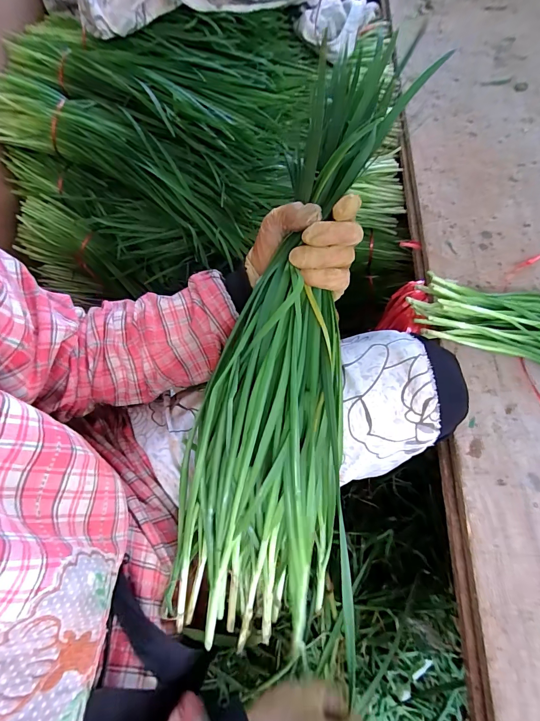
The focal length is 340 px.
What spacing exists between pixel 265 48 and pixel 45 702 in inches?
33.37

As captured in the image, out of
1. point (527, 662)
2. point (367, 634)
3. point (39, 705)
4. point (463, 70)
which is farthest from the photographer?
point (463, 70)

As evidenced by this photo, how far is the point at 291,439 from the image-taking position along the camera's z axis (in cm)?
26.7

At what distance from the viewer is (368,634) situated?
0.44 m

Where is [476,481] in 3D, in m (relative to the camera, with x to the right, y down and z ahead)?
(0.194, 0.114, 0.318)

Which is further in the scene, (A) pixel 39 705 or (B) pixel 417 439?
(B) pixel 417 439

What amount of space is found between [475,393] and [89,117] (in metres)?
0.66

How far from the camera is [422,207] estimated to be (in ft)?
1.53

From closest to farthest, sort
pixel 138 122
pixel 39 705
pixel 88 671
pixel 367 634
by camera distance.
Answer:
1. pixel 39 705
2. pixel 88 671
3. pixel 367 634
4. pixel 138 122

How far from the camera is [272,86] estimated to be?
568mm

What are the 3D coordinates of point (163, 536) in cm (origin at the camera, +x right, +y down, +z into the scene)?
(-9.2, 15.2, 29.3)

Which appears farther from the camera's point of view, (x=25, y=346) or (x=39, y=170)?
(x=39, y=170)

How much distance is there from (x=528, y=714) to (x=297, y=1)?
98.0cm

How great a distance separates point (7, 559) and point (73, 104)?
2.092ft

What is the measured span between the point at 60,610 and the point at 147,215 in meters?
0.53

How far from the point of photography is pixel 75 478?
8.54 inches

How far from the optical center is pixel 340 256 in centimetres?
27.4

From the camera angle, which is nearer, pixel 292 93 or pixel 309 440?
pixel 309 440

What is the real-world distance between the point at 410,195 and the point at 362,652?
617 millimetres

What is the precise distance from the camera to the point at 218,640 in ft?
0.99

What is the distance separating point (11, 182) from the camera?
22.36 inches

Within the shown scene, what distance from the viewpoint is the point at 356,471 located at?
31.3 centimetres

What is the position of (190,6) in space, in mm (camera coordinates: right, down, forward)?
(-138, -610, 586)
